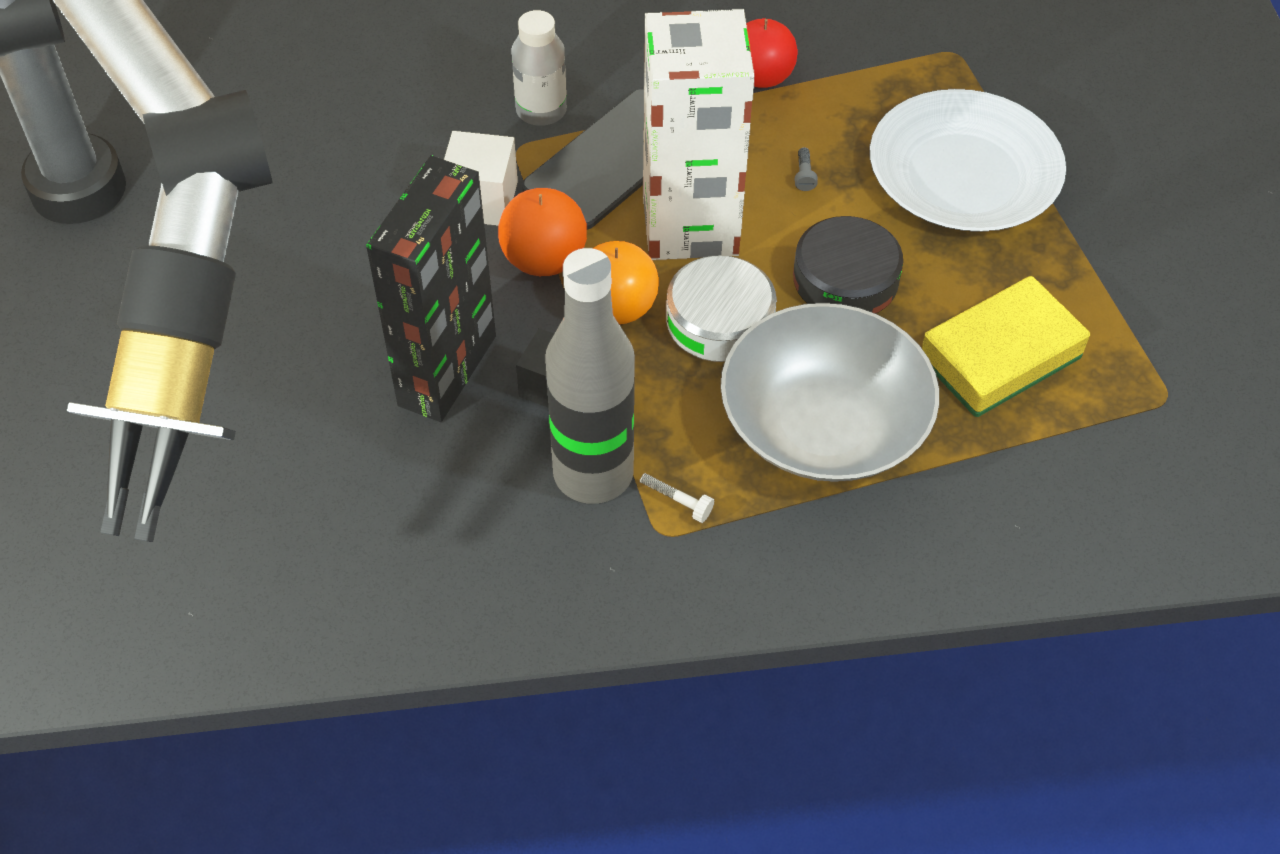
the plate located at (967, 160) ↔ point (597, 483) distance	0.46 m
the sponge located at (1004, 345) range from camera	1.25 m
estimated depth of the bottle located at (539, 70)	1.37 m
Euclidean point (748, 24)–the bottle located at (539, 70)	0.19 m
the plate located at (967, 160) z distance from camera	1.40 m
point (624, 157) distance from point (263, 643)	0.52 m
